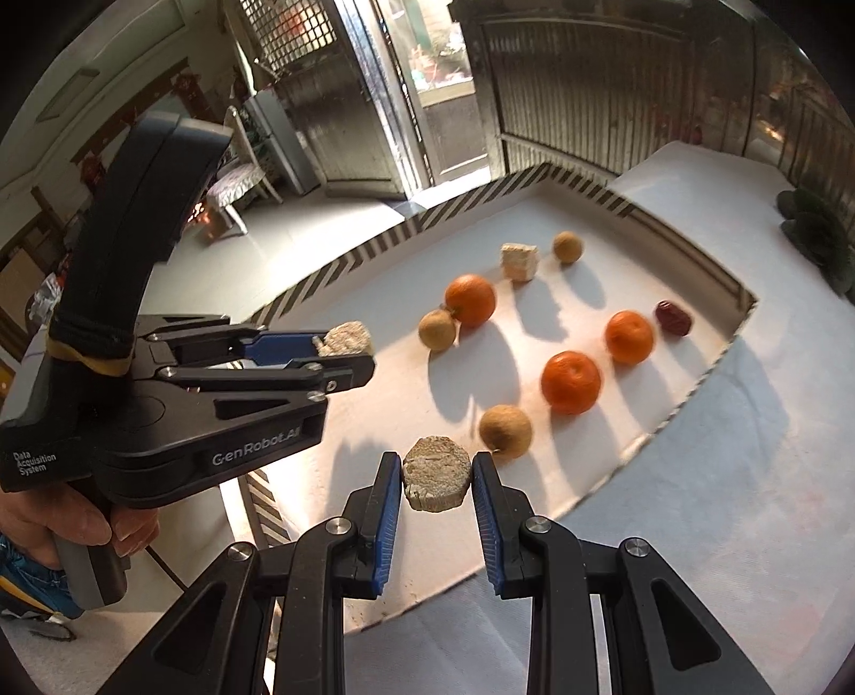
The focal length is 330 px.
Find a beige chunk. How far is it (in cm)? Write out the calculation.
Location: (437, 466)
Edges: (437, 436), (437, 511)
Size in pixels = 511 − 436 = 75 px
Physical size ≈ 2.8 cm
Depth = focal length × physical size / size in pixels = 330 × 2.8 / 75 = 12.3 cm
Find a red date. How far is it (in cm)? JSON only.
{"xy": [672, 317], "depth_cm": 16.6}
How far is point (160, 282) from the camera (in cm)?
237.8
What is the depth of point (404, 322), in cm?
22.8
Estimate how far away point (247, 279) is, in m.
1.768
